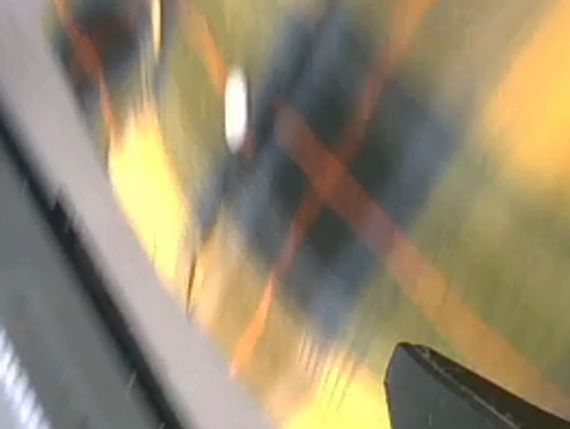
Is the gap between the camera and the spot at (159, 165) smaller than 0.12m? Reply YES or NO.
NO

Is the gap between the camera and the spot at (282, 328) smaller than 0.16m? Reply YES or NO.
NO

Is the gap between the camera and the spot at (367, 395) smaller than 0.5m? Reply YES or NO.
YES

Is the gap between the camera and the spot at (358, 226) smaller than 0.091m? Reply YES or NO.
NO

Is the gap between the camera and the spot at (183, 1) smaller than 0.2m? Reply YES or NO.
NO

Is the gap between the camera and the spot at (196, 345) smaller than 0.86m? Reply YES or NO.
YES

